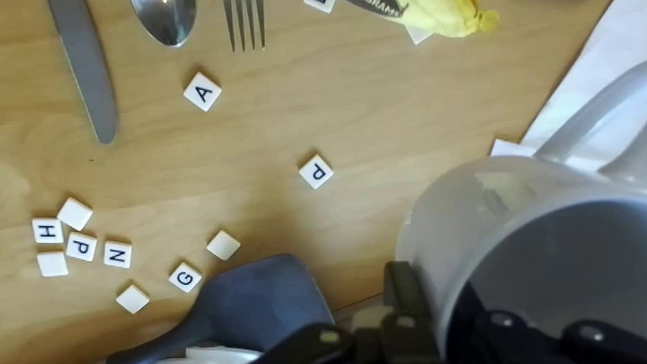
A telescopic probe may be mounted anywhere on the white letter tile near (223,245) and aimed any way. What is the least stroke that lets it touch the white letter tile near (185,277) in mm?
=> Approximately 20 millimeters.
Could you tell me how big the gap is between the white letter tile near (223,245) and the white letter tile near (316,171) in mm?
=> Approximately 72 millimeters.
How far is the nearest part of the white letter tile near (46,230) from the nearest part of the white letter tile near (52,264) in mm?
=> Approximately 8 millimeters.
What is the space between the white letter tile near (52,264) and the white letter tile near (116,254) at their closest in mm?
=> Approximately 29 millimeters.
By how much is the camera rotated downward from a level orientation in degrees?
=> Approximately 71°.
